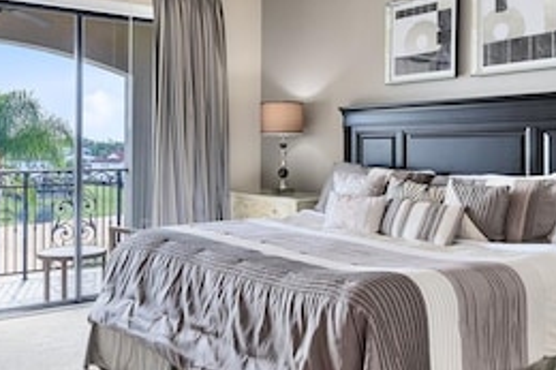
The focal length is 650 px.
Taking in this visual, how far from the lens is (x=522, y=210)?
3561mm

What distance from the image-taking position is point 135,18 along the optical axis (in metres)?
5.23

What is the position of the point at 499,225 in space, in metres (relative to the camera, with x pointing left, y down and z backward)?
(-1.15, 0.21, -3.59)

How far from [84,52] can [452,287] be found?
11.9 feet

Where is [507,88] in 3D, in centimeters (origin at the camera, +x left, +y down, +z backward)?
(-140, -61, -414)

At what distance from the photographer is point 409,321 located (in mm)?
2432

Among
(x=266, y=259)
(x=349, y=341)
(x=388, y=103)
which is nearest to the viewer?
(x=349, y=341)

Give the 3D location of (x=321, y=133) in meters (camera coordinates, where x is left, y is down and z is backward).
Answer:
(-0.35, -0.44, -5.49)

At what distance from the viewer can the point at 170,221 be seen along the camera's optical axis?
17.3ft

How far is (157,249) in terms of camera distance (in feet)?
10.8

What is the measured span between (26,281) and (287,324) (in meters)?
3.71

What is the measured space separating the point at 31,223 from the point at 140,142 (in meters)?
1.14

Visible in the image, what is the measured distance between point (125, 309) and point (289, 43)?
3.20 metres

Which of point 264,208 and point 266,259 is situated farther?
point 264,208

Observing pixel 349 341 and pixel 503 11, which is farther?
pixel 503 11

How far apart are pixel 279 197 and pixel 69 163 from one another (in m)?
1.72

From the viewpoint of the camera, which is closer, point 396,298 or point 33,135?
point 396,298

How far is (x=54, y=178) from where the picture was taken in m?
5.15

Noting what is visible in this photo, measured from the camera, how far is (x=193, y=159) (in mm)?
5396

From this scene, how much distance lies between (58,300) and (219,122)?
199 centimetres

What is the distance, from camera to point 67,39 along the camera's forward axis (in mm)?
4999

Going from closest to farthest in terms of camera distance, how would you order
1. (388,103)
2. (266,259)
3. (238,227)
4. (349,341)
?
(349,341) → (266,259) → (238,227) → (388,103)

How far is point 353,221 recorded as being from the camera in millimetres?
3893
